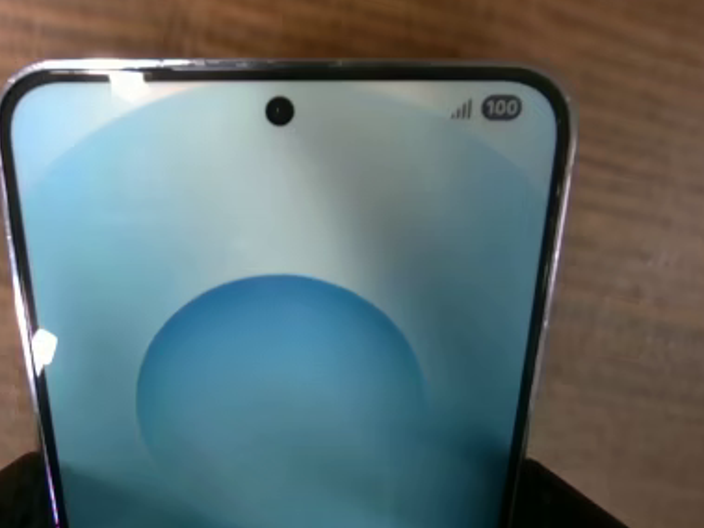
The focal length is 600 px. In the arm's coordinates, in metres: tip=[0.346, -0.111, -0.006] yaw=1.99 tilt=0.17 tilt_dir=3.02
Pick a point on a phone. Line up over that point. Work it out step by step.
Phone: pixel (283, 348)
Where the gripper would land: (277, 488)
Offset right in the image ~ 0.000 m
Offset up in the image ~ 0.029 m
Image right, in the arm's axes = (cos(yaw), sin(yaw)) = (cos(1.99), sin(1.99)) = (-0.407, 0.913)
Image up, in the arm's axes = (-sin(yaw), cos(yaw)) = (-0.913, -0.407)
Move = offset right * image right + offset up * image up = 0.000 * (-0.407, 0.913) + 0.029 * (-0.913, -0.407) = (-0.026, -0.012) m
Target = tip + move = (0.346, -0.111) + (-0.026, -0.012) = (0.320, -0.123) m
Distance to move = sqrt((-0.026)**2 + (-0.012)**2) = 0.029 m
Lined up before the move (within 0.02 m)? 0.029 >= 0.02, so no
